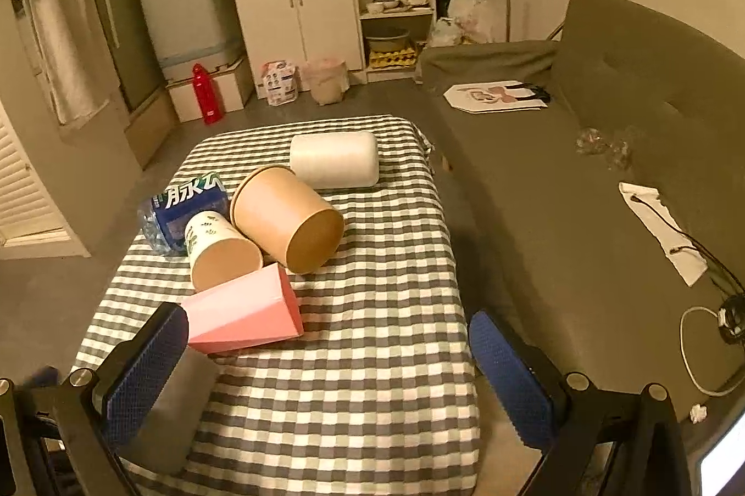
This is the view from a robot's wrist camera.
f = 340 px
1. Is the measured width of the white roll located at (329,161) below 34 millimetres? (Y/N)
N.
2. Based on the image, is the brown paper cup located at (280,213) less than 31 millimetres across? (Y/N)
N.
